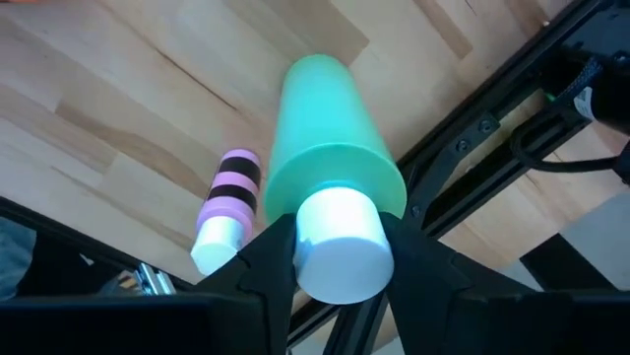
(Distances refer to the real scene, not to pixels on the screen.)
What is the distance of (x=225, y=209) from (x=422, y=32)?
167 mm

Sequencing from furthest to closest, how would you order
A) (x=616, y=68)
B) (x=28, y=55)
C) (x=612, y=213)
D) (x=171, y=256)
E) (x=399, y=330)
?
(x=612, y=213)
(x=171, y=256)
(x=28, y=55)
(x=616, y=68)
(x=399, y=330)

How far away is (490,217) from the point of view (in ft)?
0.950

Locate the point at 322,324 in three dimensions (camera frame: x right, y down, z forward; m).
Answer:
(0.010, 0.158, 0.335)

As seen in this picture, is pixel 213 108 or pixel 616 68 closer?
pixel 616 68

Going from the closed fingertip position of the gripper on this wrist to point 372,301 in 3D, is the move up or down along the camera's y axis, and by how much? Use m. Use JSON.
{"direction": "down", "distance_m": 0.064}

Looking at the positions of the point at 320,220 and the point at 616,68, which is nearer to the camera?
the point at 320,220

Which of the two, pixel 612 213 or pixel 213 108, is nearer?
pixel 213 108

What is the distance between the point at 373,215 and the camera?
0.299ft

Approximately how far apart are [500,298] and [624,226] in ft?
1.918

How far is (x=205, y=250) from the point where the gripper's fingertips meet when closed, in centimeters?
9.5

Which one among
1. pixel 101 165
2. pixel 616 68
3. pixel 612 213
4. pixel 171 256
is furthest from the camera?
pixel 612 213

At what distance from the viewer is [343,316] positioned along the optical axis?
0.686 feet

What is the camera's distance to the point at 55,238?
0.280m

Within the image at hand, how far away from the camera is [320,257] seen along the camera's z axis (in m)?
0.082

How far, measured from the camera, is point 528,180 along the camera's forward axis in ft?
0.892

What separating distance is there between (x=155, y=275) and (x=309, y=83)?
9.89 inches

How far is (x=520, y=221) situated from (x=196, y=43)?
310mm

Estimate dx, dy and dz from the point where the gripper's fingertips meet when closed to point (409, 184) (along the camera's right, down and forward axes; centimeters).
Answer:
(5.8, -1.1, 11.9)

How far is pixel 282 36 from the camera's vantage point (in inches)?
8.05

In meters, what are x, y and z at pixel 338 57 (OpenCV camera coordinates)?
(0.017, -0.077, 0.213)

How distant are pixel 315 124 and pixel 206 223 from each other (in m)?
0.103

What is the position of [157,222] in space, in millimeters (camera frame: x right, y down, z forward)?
(-136, 42, 278)

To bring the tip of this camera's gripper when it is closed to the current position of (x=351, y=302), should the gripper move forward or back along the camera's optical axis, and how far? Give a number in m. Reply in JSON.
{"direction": "back", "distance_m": 0.019}

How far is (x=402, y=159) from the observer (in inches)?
9.94

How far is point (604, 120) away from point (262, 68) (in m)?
0.209

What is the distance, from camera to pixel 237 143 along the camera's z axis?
242mm
